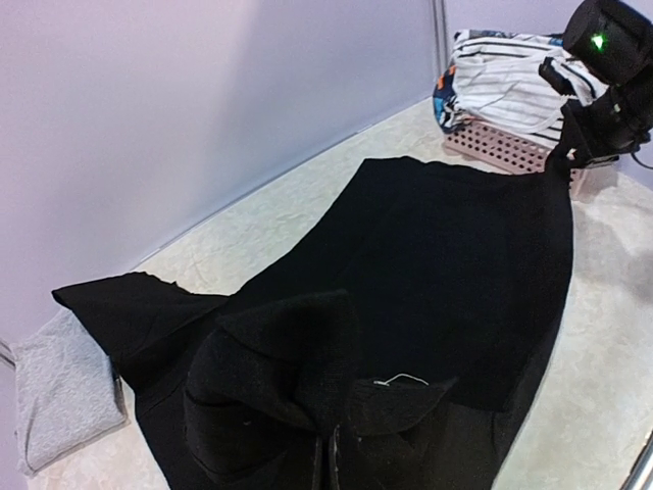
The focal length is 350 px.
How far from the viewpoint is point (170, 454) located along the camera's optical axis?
31.1 cm

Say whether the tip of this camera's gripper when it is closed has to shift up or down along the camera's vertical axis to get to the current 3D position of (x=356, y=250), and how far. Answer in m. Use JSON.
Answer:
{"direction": "up", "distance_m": 0.038}

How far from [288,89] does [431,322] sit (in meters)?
0.471

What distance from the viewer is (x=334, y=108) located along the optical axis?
67.6cm

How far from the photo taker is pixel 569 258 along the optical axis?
391mm

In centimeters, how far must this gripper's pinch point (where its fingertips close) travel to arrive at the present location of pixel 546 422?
31.4

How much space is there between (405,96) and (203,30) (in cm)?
49.3

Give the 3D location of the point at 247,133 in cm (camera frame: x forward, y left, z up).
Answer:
(59.6, 13.8, 19.2)

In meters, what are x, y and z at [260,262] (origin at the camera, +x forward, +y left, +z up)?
(0.509, 0.094, -0.034)

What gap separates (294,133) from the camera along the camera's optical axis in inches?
25.66

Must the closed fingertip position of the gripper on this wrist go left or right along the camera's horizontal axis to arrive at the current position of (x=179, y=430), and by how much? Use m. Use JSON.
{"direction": "left", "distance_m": 0.167}

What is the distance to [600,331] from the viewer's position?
31.3 cm

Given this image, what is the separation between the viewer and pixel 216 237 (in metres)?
0.570

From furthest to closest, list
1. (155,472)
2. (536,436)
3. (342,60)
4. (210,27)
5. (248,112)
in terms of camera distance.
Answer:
(342,60) > (248,112) > (210,27) > (155,472) > (536,436)

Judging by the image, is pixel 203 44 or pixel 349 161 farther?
pixel 349 161

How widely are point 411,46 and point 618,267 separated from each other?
24.70 inches

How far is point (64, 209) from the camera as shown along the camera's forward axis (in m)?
0.457

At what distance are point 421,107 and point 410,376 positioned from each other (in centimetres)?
63.2

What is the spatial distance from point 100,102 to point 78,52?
88 mm

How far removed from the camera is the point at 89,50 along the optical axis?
0.371 meters

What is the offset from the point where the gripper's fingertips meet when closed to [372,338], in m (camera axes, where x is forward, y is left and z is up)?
(0.288, -0.055, -0.059)

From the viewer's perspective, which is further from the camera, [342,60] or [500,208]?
[342,60]

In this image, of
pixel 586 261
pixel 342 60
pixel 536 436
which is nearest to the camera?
pixel 536 436

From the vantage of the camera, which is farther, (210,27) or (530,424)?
(210,27)

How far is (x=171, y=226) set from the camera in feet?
1.952

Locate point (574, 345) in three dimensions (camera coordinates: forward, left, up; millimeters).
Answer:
(313, -287, -121)

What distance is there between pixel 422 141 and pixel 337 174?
190 millimetres
